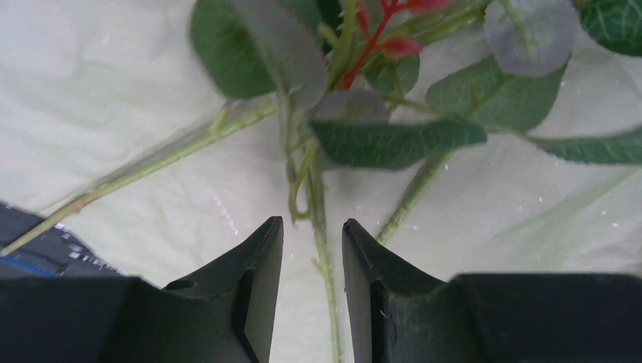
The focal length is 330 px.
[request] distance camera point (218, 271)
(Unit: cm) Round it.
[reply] 8cm
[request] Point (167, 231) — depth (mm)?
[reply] 191mm
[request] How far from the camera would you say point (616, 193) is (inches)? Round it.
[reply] 6in
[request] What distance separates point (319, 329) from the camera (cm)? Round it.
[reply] 24cm
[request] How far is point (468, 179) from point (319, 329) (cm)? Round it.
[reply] 15cm
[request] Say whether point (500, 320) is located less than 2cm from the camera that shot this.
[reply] no
